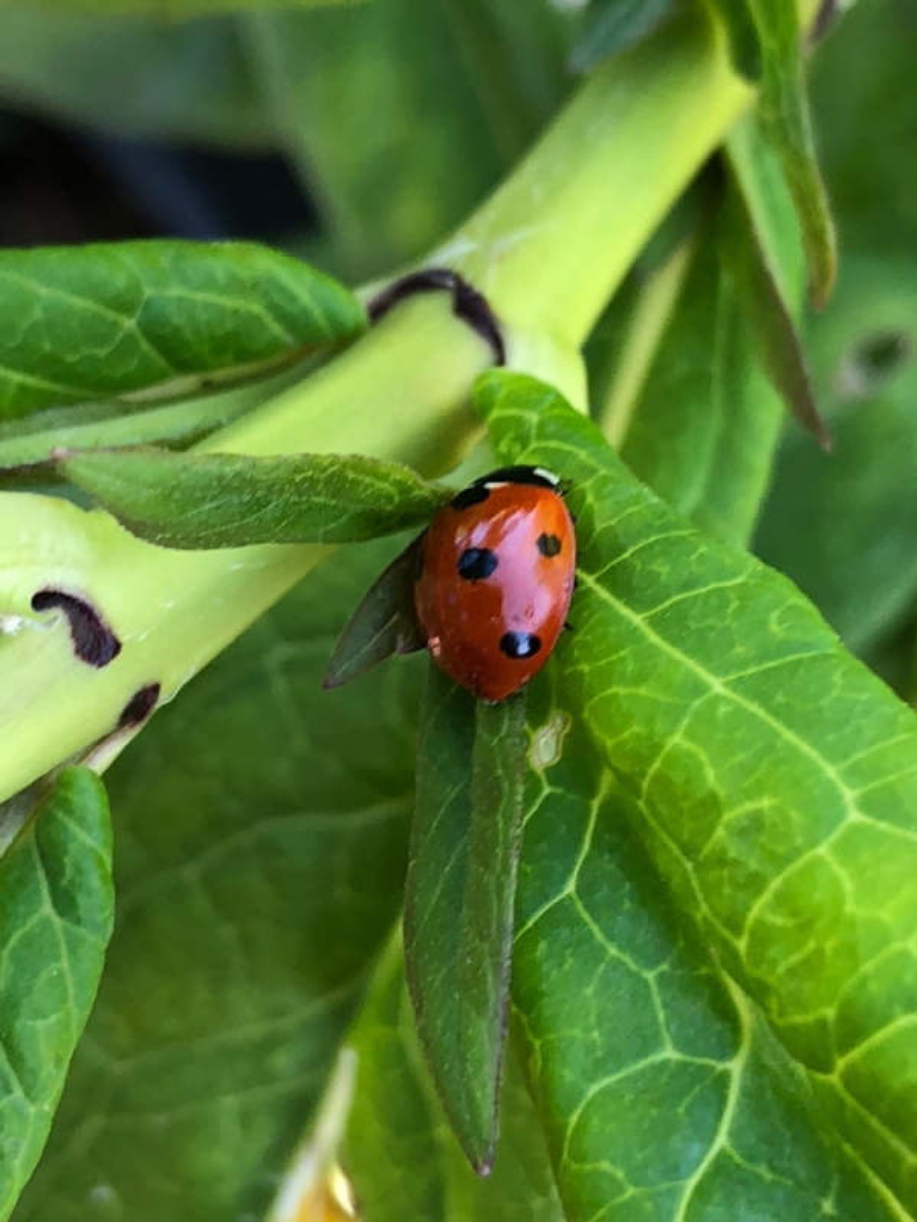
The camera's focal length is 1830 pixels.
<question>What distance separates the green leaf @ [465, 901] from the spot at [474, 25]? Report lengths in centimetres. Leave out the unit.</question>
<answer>5.3</answer>
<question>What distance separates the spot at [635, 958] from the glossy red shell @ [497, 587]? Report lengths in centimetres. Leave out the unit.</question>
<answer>1.3</answer>
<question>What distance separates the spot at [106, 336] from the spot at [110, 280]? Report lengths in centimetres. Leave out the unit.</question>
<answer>0.2</answer>
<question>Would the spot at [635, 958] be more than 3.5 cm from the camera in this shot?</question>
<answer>yes</answer>
